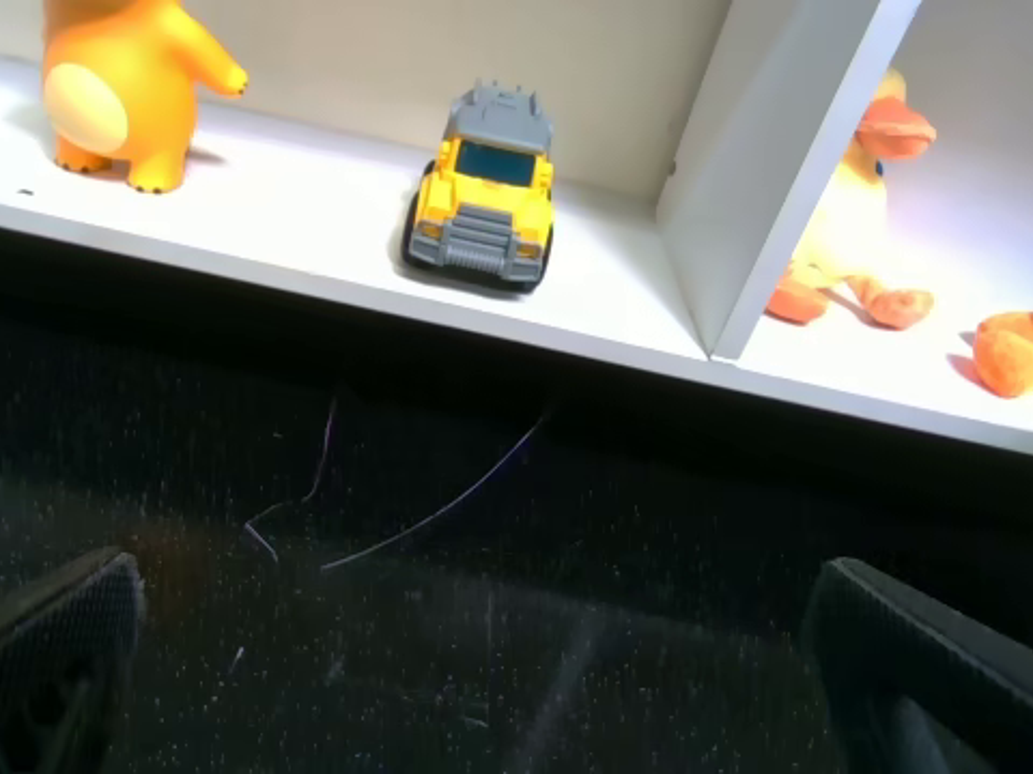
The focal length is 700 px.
<question>Assuming grippers parked at each side edge of the image and the closer one picks things up, will the right gripper pick up the orange toy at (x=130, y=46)?
(a) no
(b) yes</question>
<answer>(a)</answer>
<question>In the camera's view, should the gripper head right or left to get from the orange toy to the truck?
(a) left
(b) right</question>
<answer>(b)</answer>
<question>Assuming grippers parked at each side edge of the image and the closer one picks things up, will the left gripper pick up the soft duck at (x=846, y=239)?
(a) yes
(b) no</question>
<answer>(b)</answer>
<question>If a wiper moved rightward across the whole photo, which would it pass later, the soft duck or the truck?
(a) the truck
(b) the soft duck</question>
<answer>(b)</answer>
<question>If the picture were flipped upside down, would the orange toy be below the truck?
(a) no
(b) yes</question>
<answer>(b)</answer>
